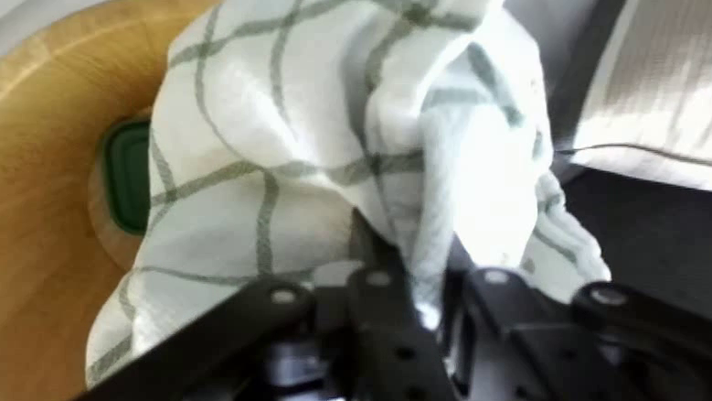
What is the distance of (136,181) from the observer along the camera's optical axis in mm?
478

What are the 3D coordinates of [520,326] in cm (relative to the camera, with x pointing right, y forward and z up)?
(2.6, 11.1, -2.0)

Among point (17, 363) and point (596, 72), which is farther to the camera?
point (596, 72)

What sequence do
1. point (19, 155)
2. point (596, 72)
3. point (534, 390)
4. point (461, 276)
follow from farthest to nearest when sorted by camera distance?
point (596, 72) → point (19, 155) → point (461, 276) → point (534, 390)

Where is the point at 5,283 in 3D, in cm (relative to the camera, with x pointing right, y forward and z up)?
(-21.5, 39.1, -5.1)

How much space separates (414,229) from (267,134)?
0.04 meters

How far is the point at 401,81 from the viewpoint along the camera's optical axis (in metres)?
0.14

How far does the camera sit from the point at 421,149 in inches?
5.65

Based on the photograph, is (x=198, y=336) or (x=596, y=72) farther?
(x=596, y=72)

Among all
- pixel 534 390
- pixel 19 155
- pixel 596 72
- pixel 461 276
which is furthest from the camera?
pixel 596 72

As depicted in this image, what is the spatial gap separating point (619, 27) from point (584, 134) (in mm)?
78

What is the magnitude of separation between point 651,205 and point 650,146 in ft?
0.27

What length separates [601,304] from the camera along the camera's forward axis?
0.12m

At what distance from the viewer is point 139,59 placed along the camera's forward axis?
381 mm

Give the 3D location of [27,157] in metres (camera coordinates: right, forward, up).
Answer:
(-0.200, 0.388, 0.026)

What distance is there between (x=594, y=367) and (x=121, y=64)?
13.37 inches

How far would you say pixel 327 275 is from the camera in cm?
14.8

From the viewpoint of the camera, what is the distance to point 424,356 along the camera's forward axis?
0.325 feet

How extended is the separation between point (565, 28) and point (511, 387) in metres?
0.47

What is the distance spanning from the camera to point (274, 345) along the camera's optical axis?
0.11 metres

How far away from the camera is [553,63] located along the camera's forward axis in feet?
1.76

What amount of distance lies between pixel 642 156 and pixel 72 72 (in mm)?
366

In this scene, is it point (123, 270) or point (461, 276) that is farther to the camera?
point (123, 270)
